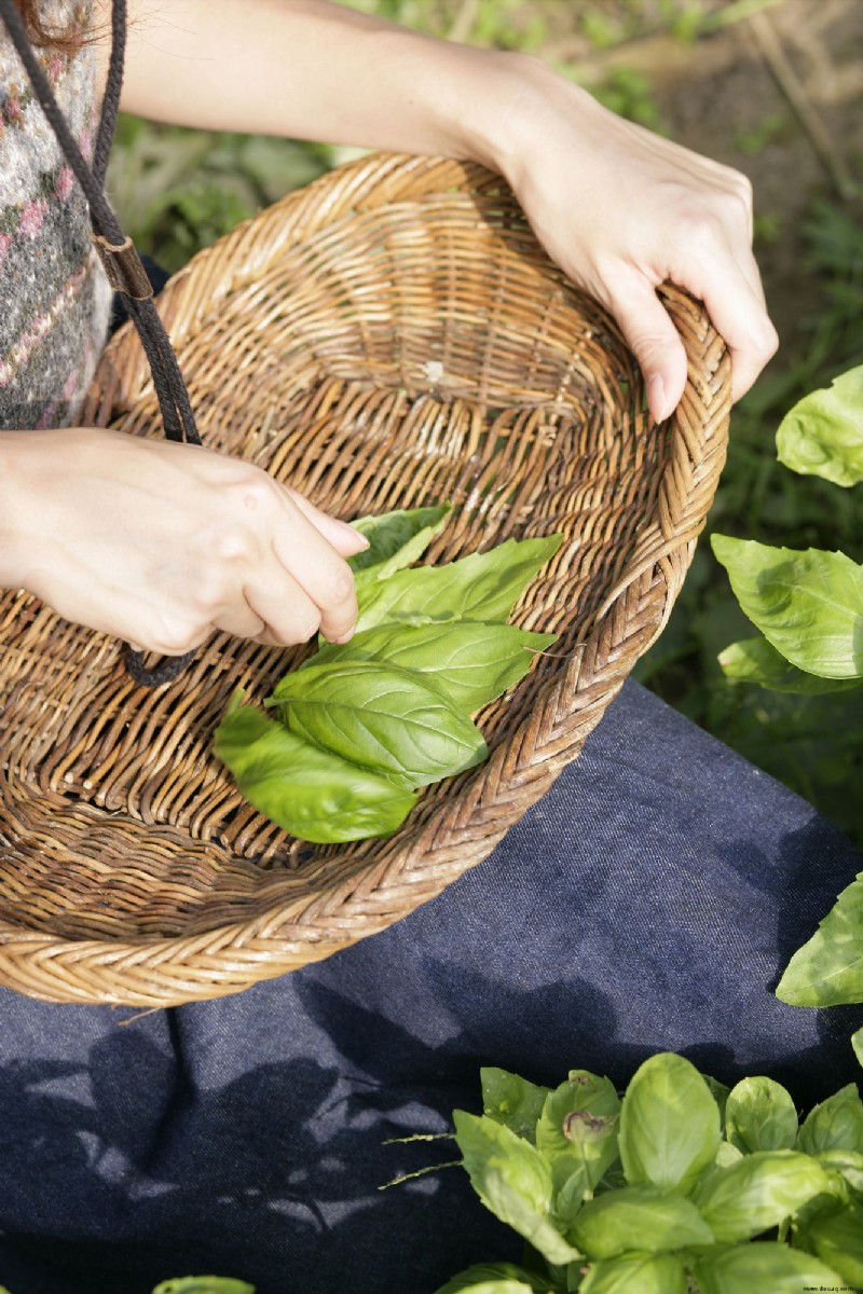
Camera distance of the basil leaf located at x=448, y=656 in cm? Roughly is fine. 70 cm
